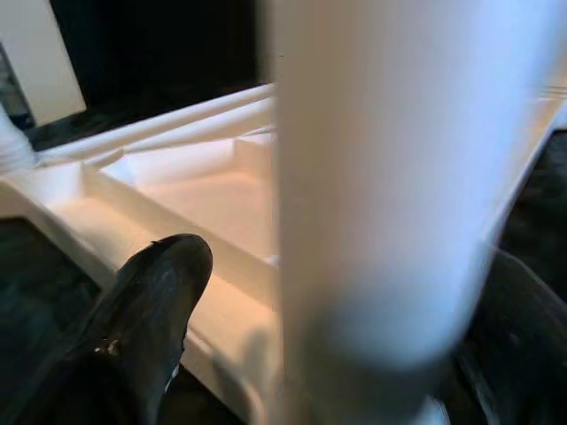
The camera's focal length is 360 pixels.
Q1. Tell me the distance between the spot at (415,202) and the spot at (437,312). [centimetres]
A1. 2.1 cm

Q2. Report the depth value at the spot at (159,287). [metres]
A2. 0.071 m

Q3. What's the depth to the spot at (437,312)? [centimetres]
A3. 6.3 cm

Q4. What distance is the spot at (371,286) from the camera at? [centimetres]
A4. 6.1 cm

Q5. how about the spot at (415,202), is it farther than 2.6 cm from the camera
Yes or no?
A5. yes

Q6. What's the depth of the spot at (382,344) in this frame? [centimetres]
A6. 6.5 cm

